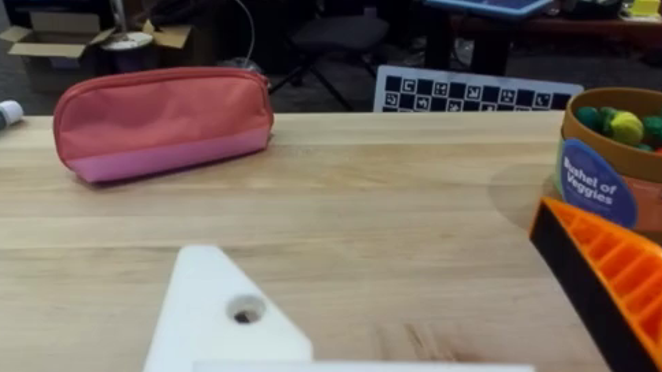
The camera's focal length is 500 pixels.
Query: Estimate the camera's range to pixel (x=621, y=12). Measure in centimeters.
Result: 148.3 centimeters or so.
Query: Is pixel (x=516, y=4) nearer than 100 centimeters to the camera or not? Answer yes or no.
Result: no
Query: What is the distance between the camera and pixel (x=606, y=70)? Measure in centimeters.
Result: Pixel (x=606, y=70) sits about 333.7 centimeters away.
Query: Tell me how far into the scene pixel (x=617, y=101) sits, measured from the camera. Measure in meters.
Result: It's 0.501 meters away.
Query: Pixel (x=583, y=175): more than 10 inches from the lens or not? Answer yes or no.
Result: yes
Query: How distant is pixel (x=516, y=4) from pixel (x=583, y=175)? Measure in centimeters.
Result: About 117.3 centimeters.
